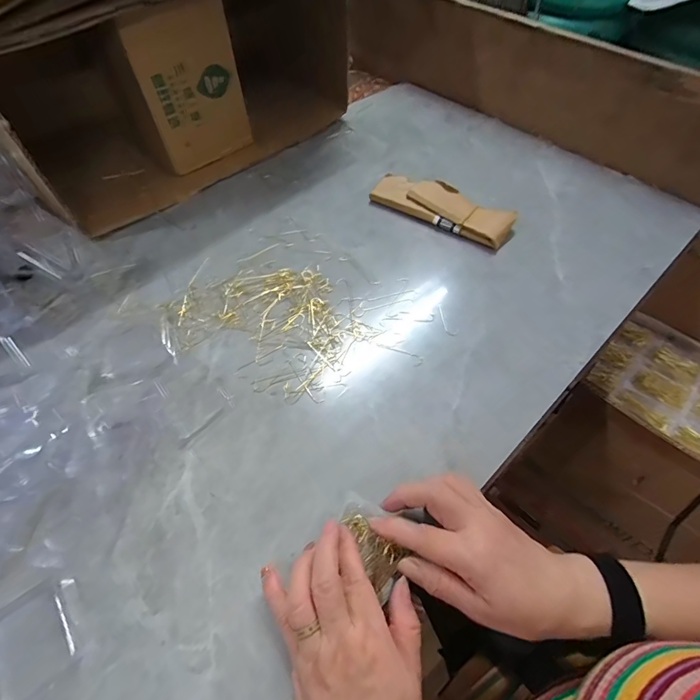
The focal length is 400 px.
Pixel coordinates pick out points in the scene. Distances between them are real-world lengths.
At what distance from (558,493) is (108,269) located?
803 millimetres

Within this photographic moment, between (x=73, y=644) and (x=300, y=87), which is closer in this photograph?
(x=73, y=644)

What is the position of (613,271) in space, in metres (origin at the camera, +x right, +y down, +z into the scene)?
(0.357, -0.106, 0.548)

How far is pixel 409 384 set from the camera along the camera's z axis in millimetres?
418

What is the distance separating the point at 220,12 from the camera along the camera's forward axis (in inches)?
21.14

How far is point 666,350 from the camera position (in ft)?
2.304

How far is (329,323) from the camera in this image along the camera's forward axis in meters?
0.462

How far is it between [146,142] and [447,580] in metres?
0.720

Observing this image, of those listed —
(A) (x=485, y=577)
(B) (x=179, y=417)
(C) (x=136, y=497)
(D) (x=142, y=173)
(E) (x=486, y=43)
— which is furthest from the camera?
(E) (x=486, y=43)

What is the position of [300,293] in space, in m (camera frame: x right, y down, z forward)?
(-0.059, -0.069, 0.487)

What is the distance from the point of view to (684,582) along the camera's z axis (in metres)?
0.295

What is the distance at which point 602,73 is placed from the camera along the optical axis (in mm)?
619

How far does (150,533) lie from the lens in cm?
33.1

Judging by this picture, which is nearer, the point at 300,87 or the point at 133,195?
the point at 133,195

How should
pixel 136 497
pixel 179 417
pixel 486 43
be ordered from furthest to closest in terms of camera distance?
pixel 486 43
pixel 179 417
pixel 136 497

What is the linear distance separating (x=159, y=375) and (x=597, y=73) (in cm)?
76.5

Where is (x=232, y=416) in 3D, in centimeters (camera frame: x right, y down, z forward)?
(-11.5, 6.4, 39.3)

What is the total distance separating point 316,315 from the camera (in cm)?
46.7

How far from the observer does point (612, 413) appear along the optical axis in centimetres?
50.2

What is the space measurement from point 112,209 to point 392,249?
0.410 metres

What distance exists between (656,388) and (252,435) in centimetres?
64.3

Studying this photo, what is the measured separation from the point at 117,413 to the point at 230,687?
9.66 inches
